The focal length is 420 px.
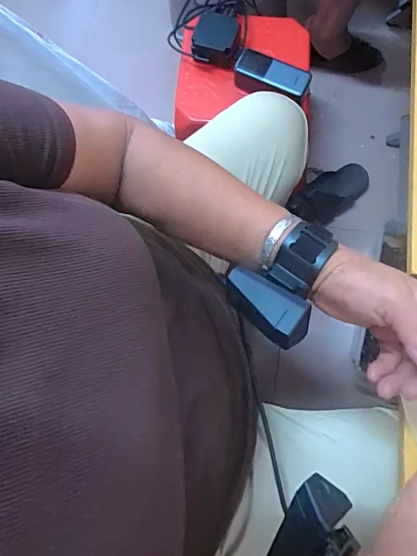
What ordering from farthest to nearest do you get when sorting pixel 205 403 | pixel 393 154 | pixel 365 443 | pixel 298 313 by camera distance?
pixel 393 154 > pixel 365 443 > pixel 205 403 > pixel 298 313

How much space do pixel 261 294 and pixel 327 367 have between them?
629 mm

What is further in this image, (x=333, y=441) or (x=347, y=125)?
(x=347, y=125)

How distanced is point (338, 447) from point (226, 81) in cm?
57.9

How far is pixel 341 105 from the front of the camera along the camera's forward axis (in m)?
0.960

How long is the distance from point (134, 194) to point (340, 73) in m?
0.890

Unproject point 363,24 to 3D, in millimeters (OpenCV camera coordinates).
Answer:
(411, -672, 965)

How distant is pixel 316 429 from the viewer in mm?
533

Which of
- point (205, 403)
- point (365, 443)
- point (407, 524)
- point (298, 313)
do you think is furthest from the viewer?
point (365, 443)

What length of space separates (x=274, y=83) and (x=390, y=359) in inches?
19.57

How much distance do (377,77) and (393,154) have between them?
236mm

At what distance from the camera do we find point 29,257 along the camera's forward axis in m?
0.229

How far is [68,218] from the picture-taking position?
9.76 inches

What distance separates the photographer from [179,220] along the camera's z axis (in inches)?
13.80

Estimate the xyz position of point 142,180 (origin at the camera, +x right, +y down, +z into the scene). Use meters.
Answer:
(-0.051, -0.082, 0.339)

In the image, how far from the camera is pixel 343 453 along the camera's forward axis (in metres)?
0.498

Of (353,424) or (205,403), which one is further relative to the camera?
(353,424)

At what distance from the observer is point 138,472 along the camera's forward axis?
0.872ft

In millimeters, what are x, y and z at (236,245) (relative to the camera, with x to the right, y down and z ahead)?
(25, -30, 340)

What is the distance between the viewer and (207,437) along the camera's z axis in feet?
1.099

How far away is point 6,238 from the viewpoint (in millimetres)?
220

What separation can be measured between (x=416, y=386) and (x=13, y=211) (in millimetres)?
285

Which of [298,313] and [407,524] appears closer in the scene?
[407,524]
